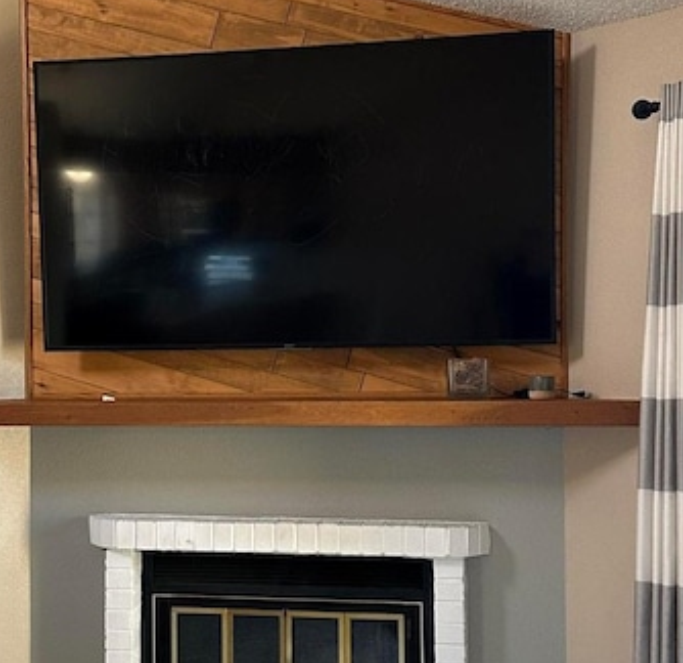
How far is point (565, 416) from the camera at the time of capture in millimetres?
3284

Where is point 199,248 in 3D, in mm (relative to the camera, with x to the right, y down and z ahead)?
(-421, -246, 3732)

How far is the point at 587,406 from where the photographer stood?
3.29 meters

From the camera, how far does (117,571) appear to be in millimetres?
3872

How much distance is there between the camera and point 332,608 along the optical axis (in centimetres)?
377

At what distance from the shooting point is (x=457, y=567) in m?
3.61

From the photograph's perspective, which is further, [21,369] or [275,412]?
[21,369]

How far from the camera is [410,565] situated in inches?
146

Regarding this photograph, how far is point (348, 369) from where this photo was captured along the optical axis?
12.5 ft

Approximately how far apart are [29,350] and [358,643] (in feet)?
4.57

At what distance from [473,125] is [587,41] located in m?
0.47

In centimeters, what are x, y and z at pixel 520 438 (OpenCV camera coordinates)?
(54, 32, 370)

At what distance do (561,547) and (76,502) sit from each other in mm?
1555

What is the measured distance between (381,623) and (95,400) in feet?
3.58

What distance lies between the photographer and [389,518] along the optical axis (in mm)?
3770

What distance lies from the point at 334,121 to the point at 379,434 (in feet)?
3.11

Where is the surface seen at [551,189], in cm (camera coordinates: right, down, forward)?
(59, -40, 345)

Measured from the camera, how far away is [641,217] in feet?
11.5

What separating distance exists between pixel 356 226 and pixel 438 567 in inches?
40.6
